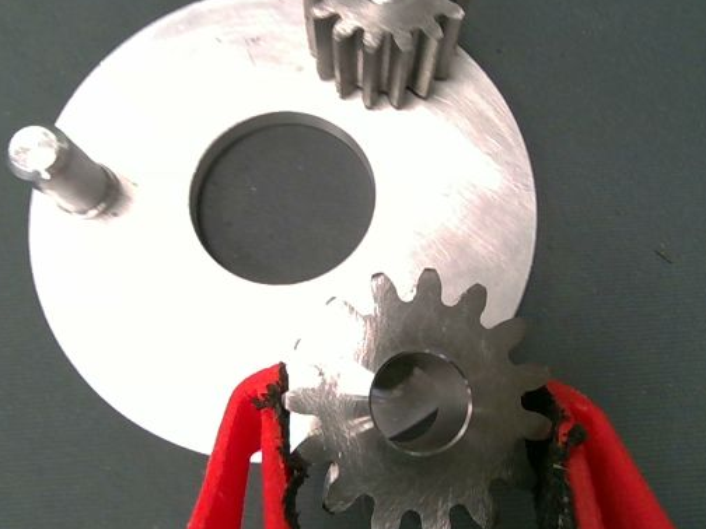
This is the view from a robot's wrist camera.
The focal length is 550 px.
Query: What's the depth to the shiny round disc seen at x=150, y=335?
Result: 13.5 cm.
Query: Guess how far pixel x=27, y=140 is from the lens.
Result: 11.9 cm.
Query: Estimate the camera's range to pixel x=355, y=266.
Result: 14.0 cm.
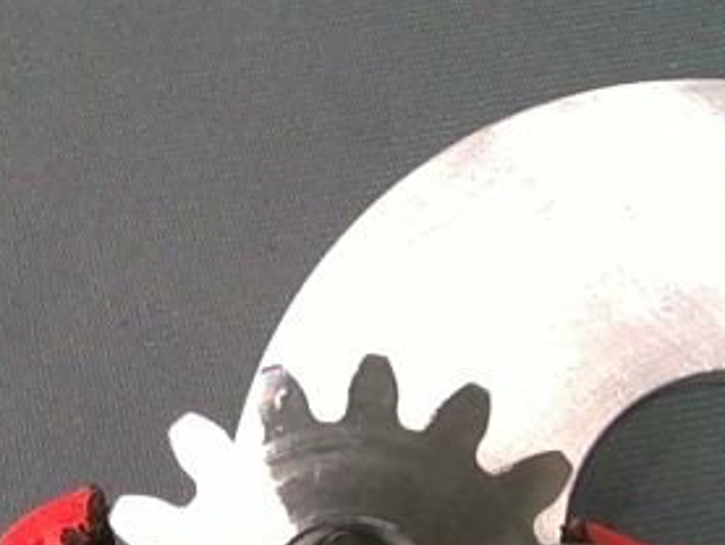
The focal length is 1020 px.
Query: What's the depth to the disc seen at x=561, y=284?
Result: 13.7 cm.
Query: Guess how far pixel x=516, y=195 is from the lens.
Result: 14.1 cm.
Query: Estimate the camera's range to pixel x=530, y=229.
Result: 13.9 cm.
